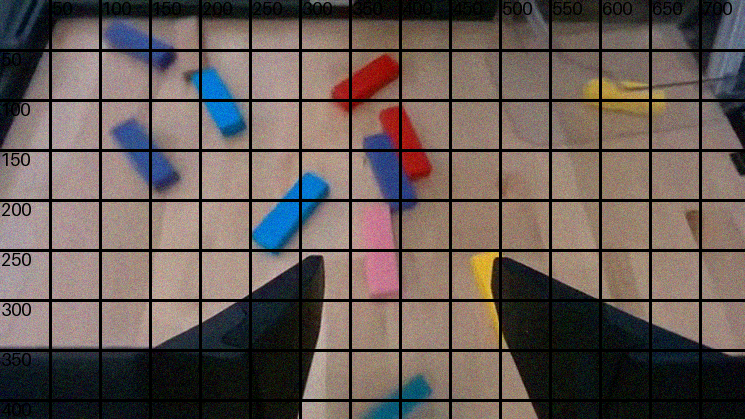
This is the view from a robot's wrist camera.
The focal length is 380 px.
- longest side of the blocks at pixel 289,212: 8 cm
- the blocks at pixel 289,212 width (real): 3 cm
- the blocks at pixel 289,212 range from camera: 31 cm
